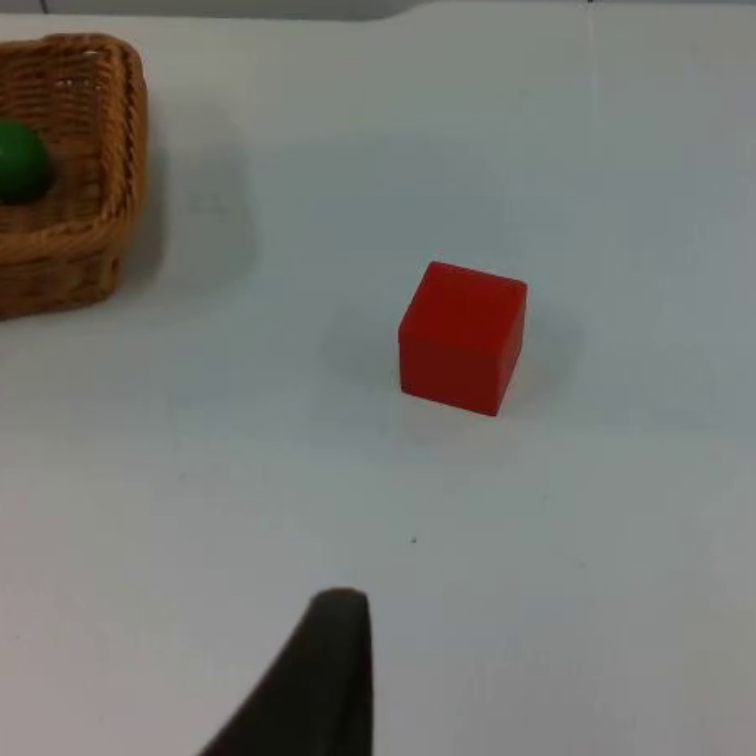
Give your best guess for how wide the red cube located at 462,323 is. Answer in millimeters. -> About 58 mm.
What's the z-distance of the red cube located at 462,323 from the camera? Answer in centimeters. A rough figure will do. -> About 46 cm.
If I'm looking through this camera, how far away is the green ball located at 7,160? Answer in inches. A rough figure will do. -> About 21 in.
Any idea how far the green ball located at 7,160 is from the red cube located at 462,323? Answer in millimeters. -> About 266 mm.
